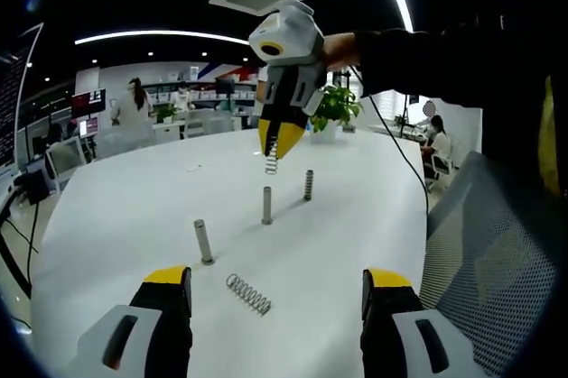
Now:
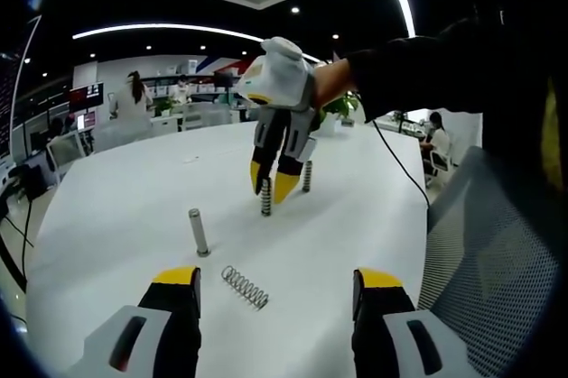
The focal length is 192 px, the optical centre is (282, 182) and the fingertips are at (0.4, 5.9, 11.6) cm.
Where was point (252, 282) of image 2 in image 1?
[255, 290]
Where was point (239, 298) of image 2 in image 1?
[242, 305]
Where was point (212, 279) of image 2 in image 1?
[217, 286]
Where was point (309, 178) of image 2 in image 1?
[310, 187]
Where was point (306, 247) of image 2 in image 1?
[308, 255]
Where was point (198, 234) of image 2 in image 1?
[202, 243]
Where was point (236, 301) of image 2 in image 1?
[239, 308]
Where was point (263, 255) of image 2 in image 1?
[266, 263]
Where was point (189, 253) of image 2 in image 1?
[193, 262]
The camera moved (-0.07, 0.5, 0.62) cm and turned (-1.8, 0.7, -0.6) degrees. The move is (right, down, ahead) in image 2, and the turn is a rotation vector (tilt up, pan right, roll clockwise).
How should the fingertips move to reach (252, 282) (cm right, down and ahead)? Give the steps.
In image 1: (255, 290)
Lens distortion: too large to triangulate
Estimated depth ≈ 17.2 cm
Right of the camera ≈ -3.0 cm
Down from the camera ≈ 10.1 cm
Offset = (right, down, depth) − fingertips = (-3.0, 10.1, 17.2) − (0.4, 5.9, 11.6) = (-3.4, 4.2, 5.6) cm
Is that point where the fingertips would close? no
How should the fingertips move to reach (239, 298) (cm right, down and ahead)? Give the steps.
In image 1: (242, 305)
Lens distortion: too large to triangulate
Estimated depth ≈ 15.2 cm
Right of the camera ≈ -4.0 cm
Down from the camera ≈ 10.9 cm
Offset = (right, down, depth) − fingertips = (-4.0, 10.9, 15.2) − (0.4, 5.9, 11.6) = (-4.4, 5.0, 3.6) cm
Is that point where the fingertips would close? no
